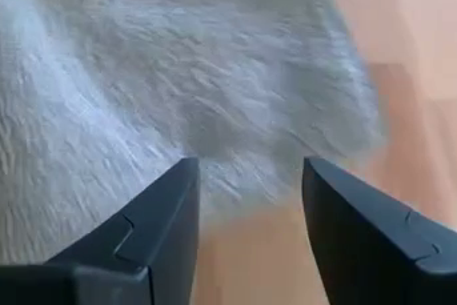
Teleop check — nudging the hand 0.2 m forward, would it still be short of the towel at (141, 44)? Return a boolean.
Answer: false
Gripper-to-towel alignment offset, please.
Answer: To center the towel on the tool axis, the gripper moves 0.04 m to the left and 0.01 m up.
